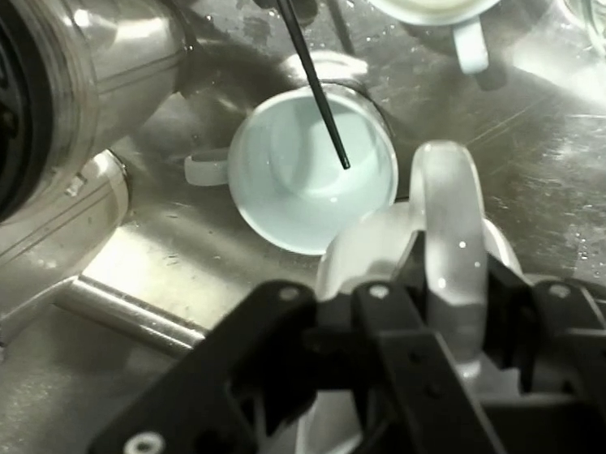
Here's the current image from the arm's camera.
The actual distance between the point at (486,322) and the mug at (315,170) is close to 230 mm.
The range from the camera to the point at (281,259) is 403 mm.
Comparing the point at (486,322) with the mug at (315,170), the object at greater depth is the mug at (315,170).
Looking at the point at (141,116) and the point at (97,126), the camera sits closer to the point at (97,126).
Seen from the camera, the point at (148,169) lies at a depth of 395 mm.
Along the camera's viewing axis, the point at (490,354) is 143 mm out.
